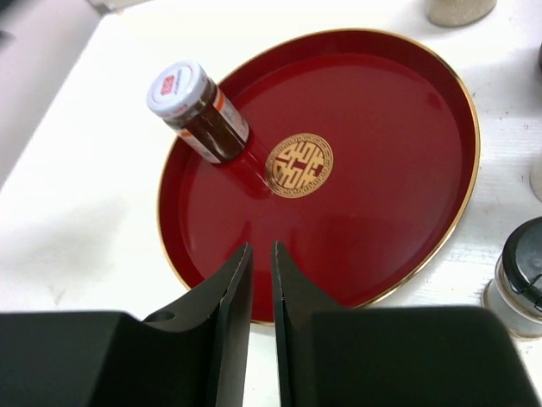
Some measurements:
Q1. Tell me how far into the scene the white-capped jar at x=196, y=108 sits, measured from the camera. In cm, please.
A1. The white-capped jar at x=196, y=108 sits about 30.2 centimetres away.

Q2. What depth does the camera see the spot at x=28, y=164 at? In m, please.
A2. The depth is 0.574 metres.

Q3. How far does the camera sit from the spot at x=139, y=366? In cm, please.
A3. It's roughly 3.7 centimetres from the lens.

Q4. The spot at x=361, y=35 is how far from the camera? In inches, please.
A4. 13.4 inches, roughly.

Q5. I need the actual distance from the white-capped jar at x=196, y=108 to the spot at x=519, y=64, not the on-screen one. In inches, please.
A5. About 10.9 inches apart.

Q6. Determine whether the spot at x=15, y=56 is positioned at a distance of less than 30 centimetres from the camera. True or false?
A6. false

